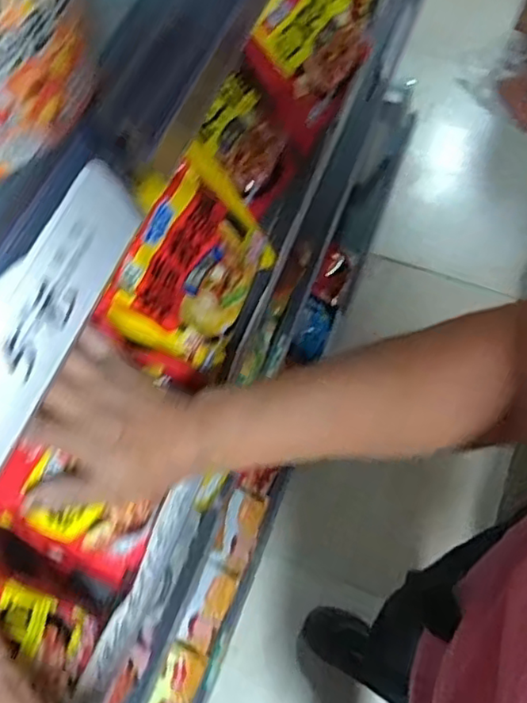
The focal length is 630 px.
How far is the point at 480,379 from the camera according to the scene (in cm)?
35.8

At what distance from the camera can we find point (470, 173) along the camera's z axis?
190.6cm

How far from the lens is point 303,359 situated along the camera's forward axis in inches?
52.88

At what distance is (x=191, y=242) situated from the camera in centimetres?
50.6

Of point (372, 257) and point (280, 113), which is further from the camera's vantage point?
point (372, 257)

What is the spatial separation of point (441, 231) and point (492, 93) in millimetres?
588

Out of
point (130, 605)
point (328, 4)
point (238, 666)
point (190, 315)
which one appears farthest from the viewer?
point (238, 666)

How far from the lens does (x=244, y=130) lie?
611 mm

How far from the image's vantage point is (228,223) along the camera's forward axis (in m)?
0.543

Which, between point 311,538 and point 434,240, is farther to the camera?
point 434,240

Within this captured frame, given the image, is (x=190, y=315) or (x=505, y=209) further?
(x=505, y=209)

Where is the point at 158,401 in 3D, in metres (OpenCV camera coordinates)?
(-0.069, 0.033, 0.421)

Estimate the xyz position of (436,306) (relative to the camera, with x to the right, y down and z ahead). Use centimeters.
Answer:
(48.0, -12.6, 174.1)

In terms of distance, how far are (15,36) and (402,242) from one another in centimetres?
163.6

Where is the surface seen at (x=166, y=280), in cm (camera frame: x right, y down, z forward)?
(-7.6, -5.6, 49.4)

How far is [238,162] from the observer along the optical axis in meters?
0.599

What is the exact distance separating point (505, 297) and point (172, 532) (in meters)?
1.287

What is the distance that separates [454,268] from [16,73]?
5.516ft

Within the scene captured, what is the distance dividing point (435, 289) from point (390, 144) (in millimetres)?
429

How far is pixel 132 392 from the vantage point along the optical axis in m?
0.412

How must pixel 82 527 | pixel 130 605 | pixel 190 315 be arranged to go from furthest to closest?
pixel 130 605 → pixel 190 315 → pixel 82 527

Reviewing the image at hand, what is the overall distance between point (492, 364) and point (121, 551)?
0.292 m

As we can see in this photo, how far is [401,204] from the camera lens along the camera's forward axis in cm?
177.6
